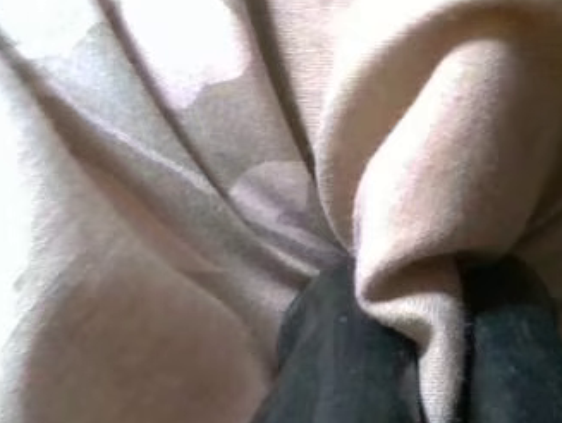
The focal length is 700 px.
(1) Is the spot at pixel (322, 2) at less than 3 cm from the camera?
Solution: Nope.
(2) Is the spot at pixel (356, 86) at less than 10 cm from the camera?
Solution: Yep.
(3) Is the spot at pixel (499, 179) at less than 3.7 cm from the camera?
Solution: Nope.
